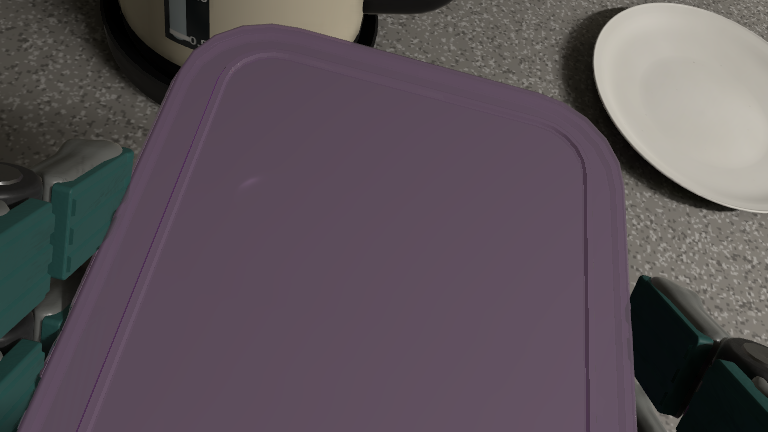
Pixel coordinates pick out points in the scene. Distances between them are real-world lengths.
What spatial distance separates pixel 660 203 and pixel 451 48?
187mm

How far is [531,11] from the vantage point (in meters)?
0.50

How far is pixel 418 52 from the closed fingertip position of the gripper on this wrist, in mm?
339

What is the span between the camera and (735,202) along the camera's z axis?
420 mm

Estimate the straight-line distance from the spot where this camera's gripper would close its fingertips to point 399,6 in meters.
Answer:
0.28

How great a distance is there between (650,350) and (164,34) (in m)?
0.31

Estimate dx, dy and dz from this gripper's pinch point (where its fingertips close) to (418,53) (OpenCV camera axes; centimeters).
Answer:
(2.8, -14.1, 30.6)

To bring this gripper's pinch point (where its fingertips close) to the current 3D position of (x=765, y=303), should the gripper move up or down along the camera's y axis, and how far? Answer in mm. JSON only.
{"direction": "down", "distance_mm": 37}

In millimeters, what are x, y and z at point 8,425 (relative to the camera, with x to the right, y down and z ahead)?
(-64, 36, 105)

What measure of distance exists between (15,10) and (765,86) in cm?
55.9

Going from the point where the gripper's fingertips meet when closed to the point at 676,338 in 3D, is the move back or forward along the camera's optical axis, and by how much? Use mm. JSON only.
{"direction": "back", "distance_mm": 21}

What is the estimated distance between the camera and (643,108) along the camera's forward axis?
0.46 meters

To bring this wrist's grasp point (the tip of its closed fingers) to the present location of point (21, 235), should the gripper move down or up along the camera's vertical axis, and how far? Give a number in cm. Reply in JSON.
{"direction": "up", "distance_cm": 1.8}

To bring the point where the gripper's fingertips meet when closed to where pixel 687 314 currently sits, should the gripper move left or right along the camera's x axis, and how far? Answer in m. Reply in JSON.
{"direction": "right", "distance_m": 0.066}

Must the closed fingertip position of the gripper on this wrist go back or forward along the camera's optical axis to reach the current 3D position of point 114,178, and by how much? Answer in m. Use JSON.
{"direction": "back", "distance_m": 0.022}

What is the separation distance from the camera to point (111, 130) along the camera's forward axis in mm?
370

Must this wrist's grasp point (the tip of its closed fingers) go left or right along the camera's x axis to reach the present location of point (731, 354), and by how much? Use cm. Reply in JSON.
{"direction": "right", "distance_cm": 6.9}

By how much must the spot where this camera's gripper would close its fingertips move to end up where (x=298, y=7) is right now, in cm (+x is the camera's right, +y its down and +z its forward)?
(-4.3, -13.4, 18.7)

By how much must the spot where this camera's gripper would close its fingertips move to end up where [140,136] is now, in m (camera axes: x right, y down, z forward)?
(-0.144, -0.069, 0.225)

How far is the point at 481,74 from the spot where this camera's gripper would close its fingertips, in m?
0.34
